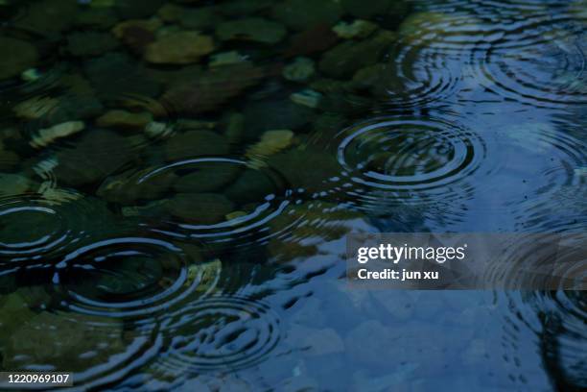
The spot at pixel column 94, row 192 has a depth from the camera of 50.6 inches.
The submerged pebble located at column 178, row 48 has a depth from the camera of 59.0 inches.
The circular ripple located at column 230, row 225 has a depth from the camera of 48.8 inches.
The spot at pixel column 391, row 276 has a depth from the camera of 47.1 inches.
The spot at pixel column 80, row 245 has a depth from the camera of 48.2 inches.
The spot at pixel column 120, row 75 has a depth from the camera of 57.3 inches.
